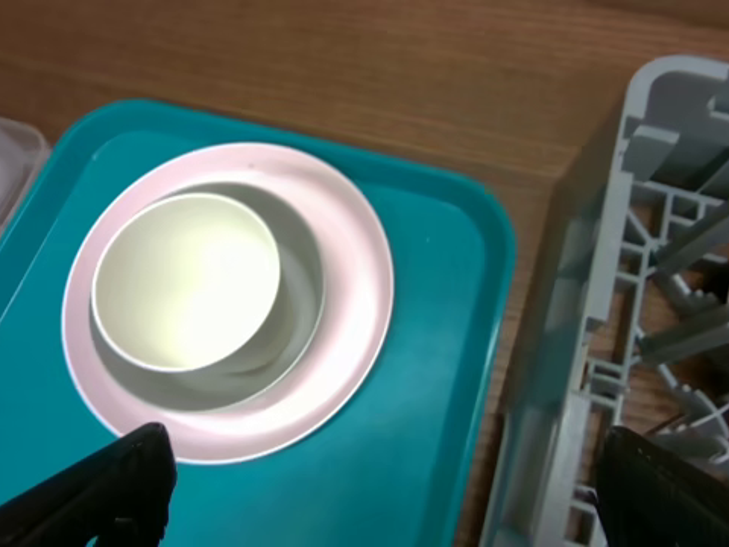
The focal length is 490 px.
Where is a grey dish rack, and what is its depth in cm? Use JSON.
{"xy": [699, 157], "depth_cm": 26.6}
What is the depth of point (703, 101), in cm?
23.2
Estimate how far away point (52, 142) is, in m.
0.343
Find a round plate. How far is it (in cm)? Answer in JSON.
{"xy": [233, 433], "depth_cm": 26.1}
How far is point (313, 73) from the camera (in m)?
0.355
